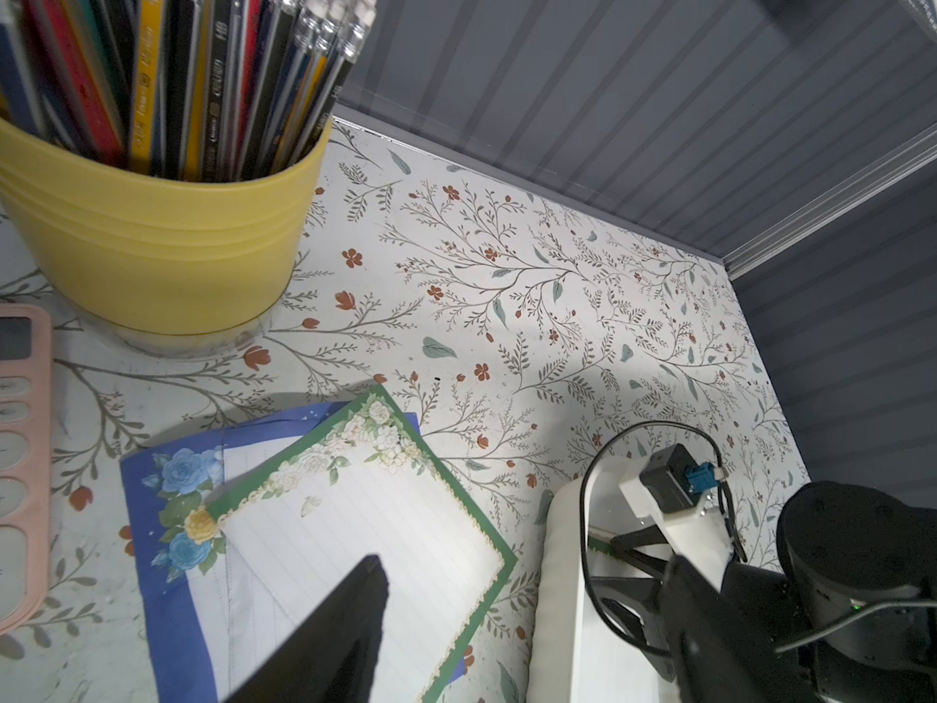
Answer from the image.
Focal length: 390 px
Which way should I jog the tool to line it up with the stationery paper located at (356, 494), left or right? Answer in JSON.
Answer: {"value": "left"}
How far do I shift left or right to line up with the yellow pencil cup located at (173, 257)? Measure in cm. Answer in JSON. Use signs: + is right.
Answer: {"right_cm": -13.4}
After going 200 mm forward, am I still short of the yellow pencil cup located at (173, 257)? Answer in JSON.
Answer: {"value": false}
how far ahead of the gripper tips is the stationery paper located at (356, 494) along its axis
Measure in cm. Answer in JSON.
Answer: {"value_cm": 12.6}
